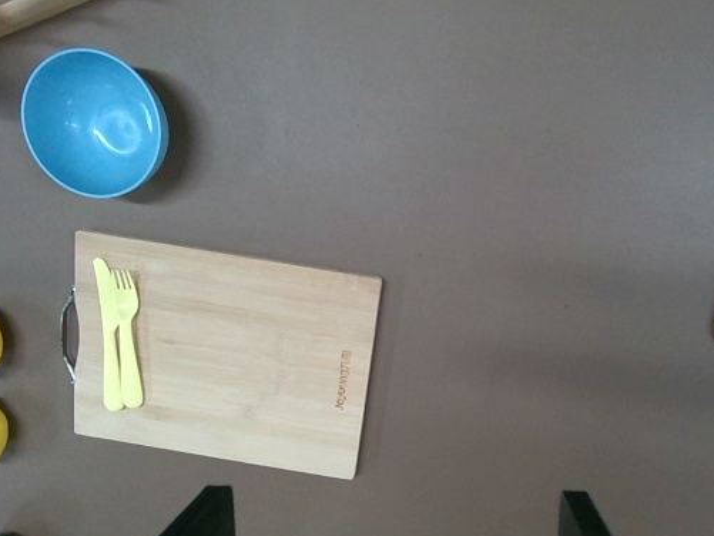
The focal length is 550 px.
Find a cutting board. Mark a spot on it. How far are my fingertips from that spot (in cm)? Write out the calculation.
Where the fingertips would meet: pixel (397, 521), depth ≈ 16.4 cm
Cutting board: pixel (254, 348), depth ≈ 60.8 cm
Forward = object depth - fingertip depth = 60.8 - 16.4 = 44.4 cm
Right of the fingertips ≈ -18.5 cm
Down from the fingertips ≈ -2.3 cm
Distance = √(forward² + right² + down²) = √(44.4² + (-18.5)² + (-2.3)²) = 48.2 cm
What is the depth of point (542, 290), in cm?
59.8
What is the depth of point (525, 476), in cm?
64.4
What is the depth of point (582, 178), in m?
0.572
